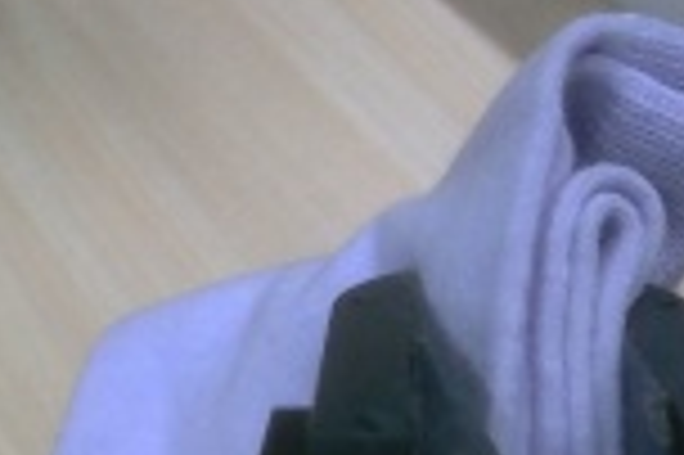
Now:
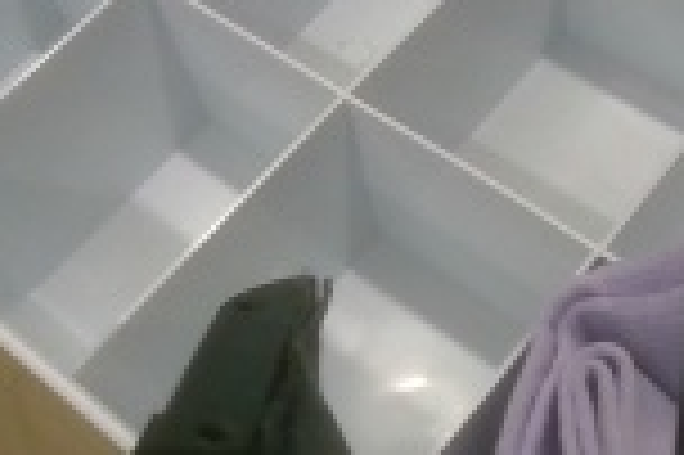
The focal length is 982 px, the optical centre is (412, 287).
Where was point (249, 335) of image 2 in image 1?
on the gripper
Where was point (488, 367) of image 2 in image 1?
out of view
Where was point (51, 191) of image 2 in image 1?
out of view
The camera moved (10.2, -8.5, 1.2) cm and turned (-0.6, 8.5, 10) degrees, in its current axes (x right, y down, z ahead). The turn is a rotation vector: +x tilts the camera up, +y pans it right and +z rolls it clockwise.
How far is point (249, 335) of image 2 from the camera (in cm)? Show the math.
Same point in image 1: it moves with the camera, so can't triangulate
Depth ≈ 9.0 cm
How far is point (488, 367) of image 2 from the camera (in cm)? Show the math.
Same point in image 1: out of view, so can't triangulate
Depth ≈ 22.8 cm
